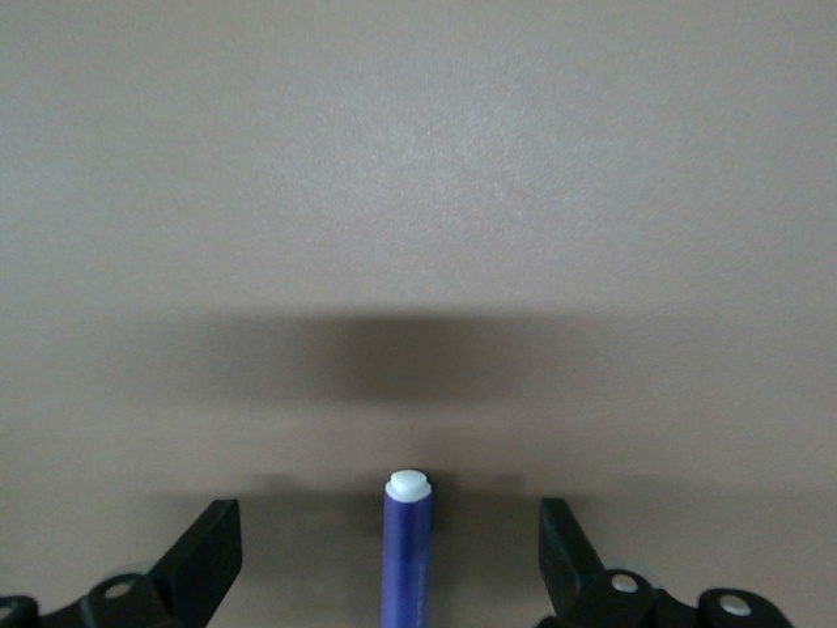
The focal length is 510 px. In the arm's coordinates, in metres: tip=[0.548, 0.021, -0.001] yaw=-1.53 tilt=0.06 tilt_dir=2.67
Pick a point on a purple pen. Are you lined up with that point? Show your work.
Purple pen: pixel (408, 556)
Spot straight below the gripper: (390, 511)
Offset right in the picture ≈ 0.005 m
Offset up in the picture ≈ -0.013 m
Picture right, in the arm's axes = (cos(yaw), sin(yaw)) = (cos(-1.53), sin(-1.53)) = (0.041, -0.999)
Picture up, in the arm's axes = (-sin(yaw), cos(yaw)) = (0.999, 0.041)
Move = offset right × picture right + offset up × picture up = 0.005 × (0.041, -0.999) + (-0.013) × (0.999, 0.041) = (-0.013, -0.006) m
Goal = tip + move = (0.548, 0.021) + (-0.013, -0.006) = (0.535, 0.015) m
Length of the move = √((-0.013)² + (-0.006)²) = 0.014 m
Lined up (within 0.02 m)? 0.014 < 0.02, so yes
